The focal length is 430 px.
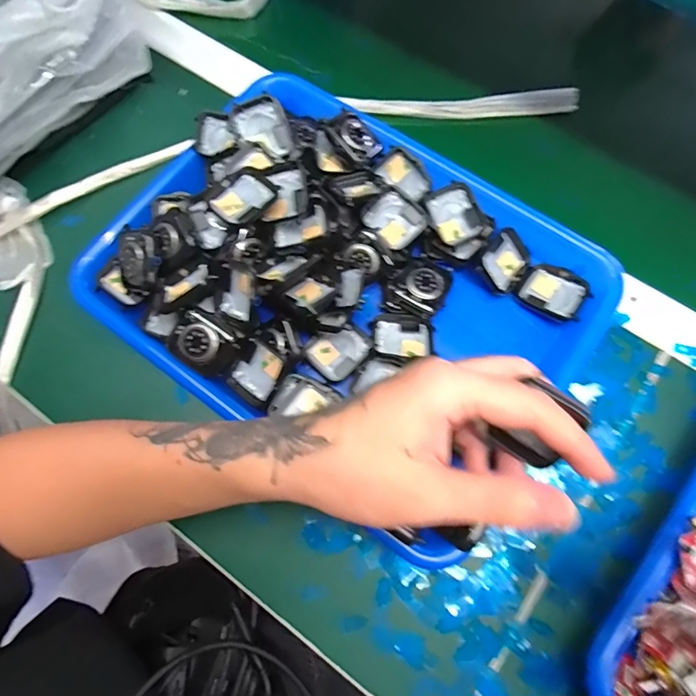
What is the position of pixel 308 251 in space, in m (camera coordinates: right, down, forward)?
(-0.027, -0.066, 0.294)

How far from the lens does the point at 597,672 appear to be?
0.770ft

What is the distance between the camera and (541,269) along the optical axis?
32.4cm

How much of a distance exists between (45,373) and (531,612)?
428 millimetres

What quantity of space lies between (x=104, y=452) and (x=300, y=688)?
0.219 m

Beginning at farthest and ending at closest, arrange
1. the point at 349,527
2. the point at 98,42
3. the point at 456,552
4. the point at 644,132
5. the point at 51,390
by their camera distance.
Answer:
the point at 644,132 > the point at 51,390 > the point at 98,42 > the point at 349,527 > the point at 456,552

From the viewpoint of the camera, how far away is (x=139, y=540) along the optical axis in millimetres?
694

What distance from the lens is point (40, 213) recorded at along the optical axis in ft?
1.149

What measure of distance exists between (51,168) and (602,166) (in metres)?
1.133

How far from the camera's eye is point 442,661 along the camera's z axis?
0.265m

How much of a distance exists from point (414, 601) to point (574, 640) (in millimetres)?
100

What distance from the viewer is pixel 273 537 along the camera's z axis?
0.913ft

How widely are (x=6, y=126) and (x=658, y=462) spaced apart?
538mm

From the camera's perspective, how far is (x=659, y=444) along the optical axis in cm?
29.7

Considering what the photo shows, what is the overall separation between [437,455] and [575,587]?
176 mm

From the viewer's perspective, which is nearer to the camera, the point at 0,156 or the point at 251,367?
the point at 251,367

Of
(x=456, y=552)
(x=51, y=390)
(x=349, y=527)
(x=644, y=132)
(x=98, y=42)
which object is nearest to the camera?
(x=456, y=552)

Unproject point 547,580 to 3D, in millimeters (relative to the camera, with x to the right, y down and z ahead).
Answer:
(127, 148, 274)

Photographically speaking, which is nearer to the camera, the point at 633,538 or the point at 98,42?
the point at 633,538

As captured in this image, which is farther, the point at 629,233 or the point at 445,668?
the point at 629,233

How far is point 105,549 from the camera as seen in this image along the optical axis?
0.679 m

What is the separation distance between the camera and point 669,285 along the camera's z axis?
1.041 metres

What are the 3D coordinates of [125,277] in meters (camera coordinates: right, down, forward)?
(-0.158, -0.050, 0.306)
